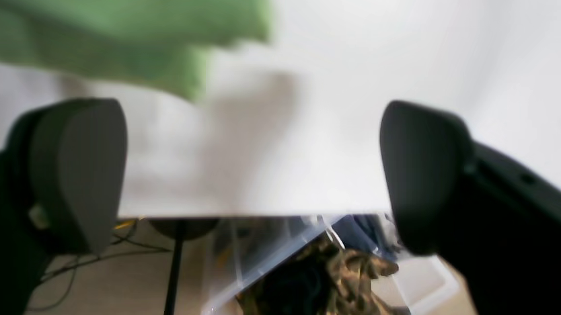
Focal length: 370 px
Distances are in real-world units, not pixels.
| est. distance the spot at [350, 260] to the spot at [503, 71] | 789mm |
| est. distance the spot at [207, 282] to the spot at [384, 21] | 856mm |
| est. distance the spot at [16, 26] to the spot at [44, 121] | 95mm |
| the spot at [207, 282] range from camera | 897mm |
